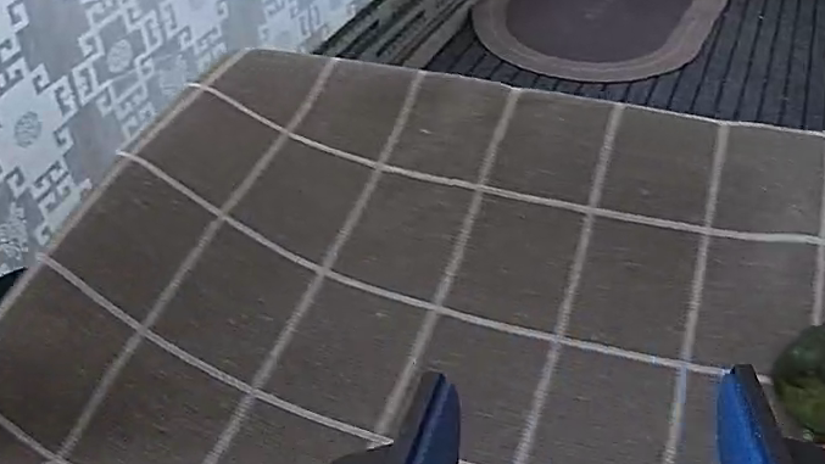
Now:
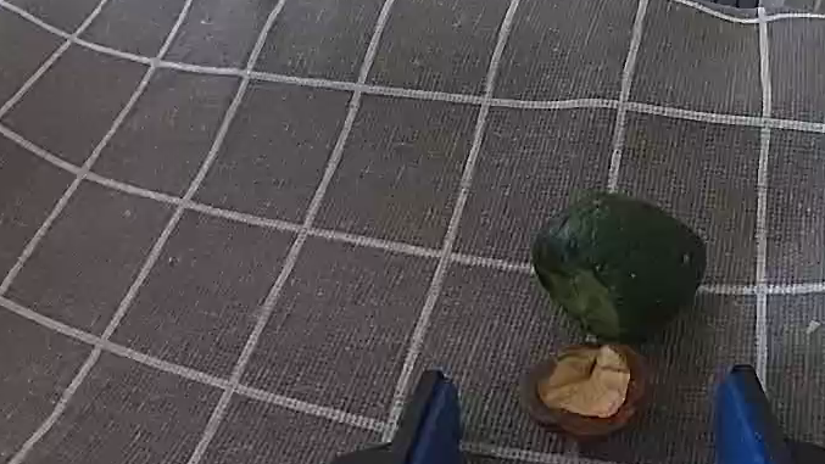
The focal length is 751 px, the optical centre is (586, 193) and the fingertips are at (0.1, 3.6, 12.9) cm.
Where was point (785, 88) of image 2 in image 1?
out of view
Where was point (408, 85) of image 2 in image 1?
[636, 212]
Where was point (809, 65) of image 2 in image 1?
out of view
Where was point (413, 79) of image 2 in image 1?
[640, 207]
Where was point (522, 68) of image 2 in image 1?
[734, 202]
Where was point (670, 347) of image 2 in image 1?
out of view
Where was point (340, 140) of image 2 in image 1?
[578, 257]
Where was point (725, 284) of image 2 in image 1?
out of view
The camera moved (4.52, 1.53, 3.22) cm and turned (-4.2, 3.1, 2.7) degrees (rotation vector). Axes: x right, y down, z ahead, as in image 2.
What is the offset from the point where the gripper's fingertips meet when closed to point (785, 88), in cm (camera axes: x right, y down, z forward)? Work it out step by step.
Same point in image 1: out of view, so can't triangulate
Estimated depth: about 17.0 cm
Right of the camera: about 4.6 cm
Down from the camera: about -2.5 cm
From the fingertips = (right, down, depth) - fingertips = (4.6, -2.5, 17.0) - (0.1, 3.6, 12.9) = (4.5, -6.1, 4.1) cm
Between the fingers? no
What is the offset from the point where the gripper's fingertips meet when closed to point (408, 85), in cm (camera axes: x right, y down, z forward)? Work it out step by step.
Same point in image 1: (636, 212)
Lens distortion: small
Corrected for the turn = (636, 212) rotated by (4.2, -3.1, -2.7) degrees = (595, 156)
Shift in x = 595 - 408 = 187 px
Pixels from centre = 595 - 586 = 9 px
Depth = (focal length * move right - pixels from centre * move ahead) / shift = (751 * 4.52 - 9 * 3.22) / 187 = (3394.52 - 28.98) / 187 = 3365.54 / 187 = 18.0 cm
Right of the camera: about -4.4 cm
Down from the camera: about -2.7 cm
From the fingertips = (right, down, depth) - fingertips = (-4.4, -2.7, 18.0) - (0.1, 3.6, 12.9) = (-4.5, -6.3, 5.1) cm
Between the fingers? no
